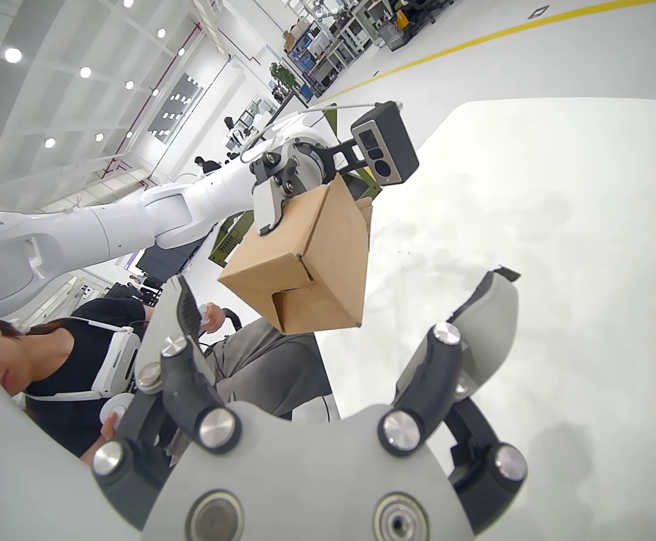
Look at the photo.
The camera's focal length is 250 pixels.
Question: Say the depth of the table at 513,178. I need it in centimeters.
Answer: 35.4cm

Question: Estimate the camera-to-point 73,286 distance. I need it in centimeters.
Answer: 334.2cm

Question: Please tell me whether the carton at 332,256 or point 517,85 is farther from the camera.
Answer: point 517,85

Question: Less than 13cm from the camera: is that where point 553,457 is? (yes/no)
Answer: no

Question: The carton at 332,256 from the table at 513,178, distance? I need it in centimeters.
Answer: 35.5cm

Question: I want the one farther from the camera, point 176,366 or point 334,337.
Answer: point 334,337

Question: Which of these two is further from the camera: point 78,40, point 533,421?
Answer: point 78,40

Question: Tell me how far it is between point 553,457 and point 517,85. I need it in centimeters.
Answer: 172.3cm

